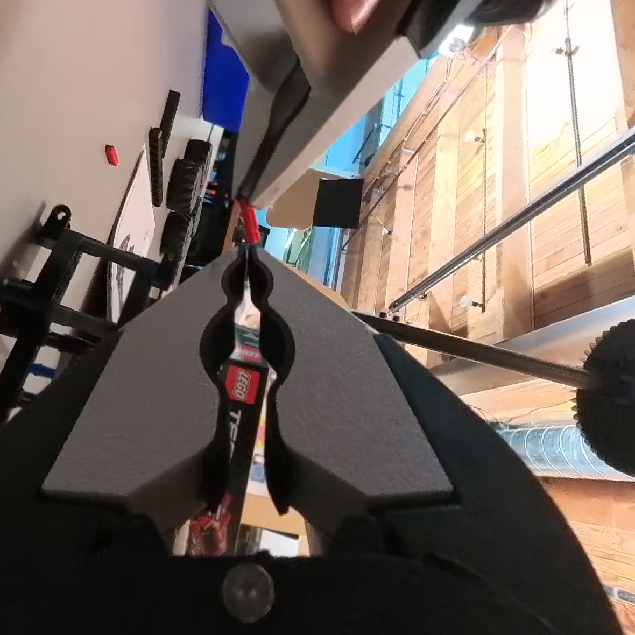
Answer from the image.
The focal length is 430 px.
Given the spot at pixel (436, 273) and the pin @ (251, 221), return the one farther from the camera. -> The spot at pixel (436, 273) is farther.
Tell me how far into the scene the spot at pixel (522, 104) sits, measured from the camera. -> Maybe 4.78 m.
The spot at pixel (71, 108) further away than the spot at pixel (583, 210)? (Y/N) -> N
